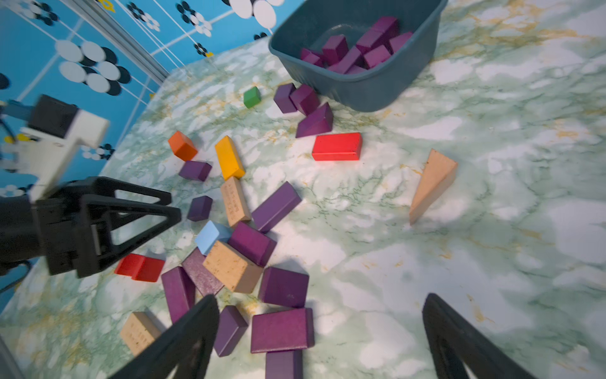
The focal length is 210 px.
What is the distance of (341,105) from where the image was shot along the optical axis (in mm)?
310

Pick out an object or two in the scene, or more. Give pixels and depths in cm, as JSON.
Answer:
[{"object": "storage bin", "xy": [371, 88], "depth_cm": 24.0}, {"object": "red block", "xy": [336, 147], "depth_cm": 25.8}, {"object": "tan wedge", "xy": [432, 183], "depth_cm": 18.2}, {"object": "purple bricks", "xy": [283, 286], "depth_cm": 20.2}]

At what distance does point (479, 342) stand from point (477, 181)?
17.2 cm

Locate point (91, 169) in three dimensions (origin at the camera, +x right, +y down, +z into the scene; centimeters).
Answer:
(-60.3, -4.0, 56.9)

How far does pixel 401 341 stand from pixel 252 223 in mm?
195

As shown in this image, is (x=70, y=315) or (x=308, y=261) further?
(x=70, y=315)

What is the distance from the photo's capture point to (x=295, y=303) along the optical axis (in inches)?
7.91

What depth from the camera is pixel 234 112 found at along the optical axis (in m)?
0.412

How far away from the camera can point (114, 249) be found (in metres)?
0.202

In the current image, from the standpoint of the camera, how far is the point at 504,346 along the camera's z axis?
14.4cm

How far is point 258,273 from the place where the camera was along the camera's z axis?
0.230 meters

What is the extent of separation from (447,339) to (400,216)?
140 millimetres

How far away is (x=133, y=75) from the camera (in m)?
0.645

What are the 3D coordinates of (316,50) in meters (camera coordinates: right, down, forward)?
(0.003, -0.236, 0.397)

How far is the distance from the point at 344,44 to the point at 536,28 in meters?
0.235

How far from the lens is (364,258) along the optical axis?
7.98 inches

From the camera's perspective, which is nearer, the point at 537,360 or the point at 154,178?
the point at 537,360

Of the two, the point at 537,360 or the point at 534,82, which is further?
the point at 534,82
